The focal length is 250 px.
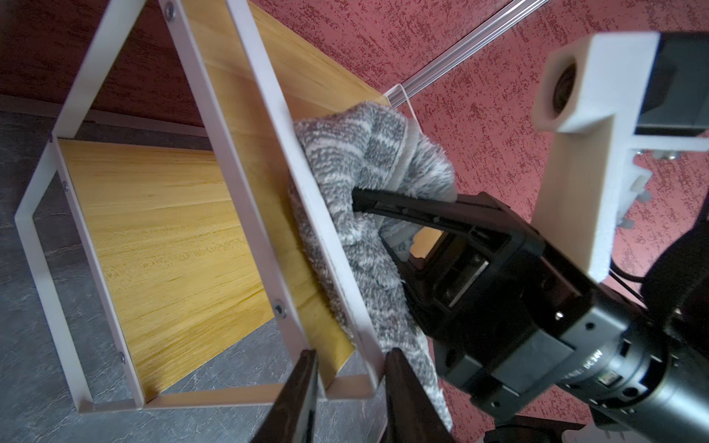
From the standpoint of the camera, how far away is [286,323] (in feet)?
0.331

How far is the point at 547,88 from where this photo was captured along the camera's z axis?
0.377 ft

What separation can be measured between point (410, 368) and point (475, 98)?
0.723 m

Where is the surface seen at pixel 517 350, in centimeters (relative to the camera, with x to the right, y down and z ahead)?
(6.1, 4.5, 9.1)

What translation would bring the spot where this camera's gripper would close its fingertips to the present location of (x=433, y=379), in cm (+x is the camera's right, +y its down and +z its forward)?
(3.4, 1.2, 0.9)

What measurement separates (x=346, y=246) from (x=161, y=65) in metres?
0.426

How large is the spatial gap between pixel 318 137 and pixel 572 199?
0.112m

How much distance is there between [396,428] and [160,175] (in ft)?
0.907

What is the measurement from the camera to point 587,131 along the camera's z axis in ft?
0.327

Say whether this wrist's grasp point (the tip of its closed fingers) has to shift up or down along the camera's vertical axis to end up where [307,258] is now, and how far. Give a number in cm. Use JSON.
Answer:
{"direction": "up", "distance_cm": 3.4}

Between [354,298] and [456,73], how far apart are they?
0.739 meters

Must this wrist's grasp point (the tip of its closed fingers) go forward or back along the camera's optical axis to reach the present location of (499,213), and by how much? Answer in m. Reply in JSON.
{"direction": "forward", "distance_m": 0.020}

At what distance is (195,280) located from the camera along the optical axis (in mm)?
233

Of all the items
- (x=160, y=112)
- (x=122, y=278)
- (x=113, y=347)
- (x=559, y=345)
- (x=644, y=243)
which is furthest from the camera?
(x=644, y=243)

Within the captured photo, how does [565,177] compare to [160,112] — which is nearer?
[565,177]

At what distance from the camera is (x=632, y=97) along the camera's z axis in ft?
0.283

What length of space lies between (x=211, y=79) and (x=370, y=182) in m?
0.079

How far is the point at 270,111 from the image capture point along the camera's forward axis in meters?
0.090

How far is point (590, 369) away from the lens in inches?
4.31

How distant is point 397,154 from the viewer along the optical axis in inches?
4.52

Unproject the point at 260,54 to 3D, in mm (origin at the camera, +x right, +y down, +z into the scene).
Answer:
(-34, -58, 94)

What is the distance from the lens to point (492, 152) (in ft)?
2.101

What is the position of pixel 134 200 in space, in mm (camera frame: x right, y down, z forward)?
(-188, -16, 216)

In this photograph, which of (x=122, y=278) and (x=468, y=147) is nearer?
(x=122, y=278)

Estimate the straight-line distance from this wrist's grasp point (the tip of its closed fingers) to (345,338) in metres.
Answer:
0.020

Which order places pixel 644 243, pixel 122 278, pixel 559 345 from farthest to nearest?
pixel 644 243 → pixel 122 278 → pixel 559 345

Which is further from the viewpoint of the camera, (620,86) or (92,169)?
(92,169)
